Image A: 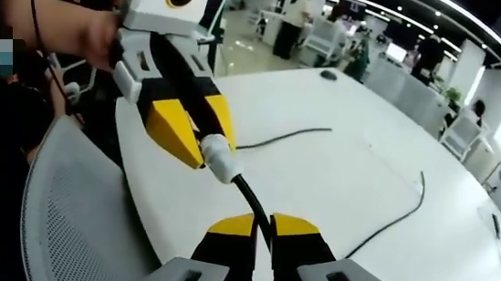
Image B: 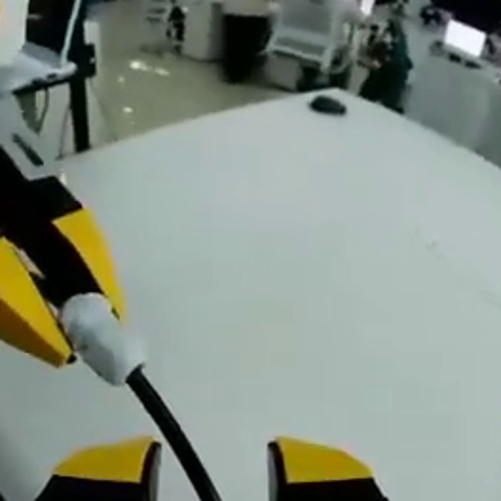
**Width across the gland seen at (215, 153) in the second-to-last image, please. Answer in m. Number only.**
0.018

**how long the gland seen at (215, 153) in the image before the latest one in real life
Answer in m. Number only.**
0.031

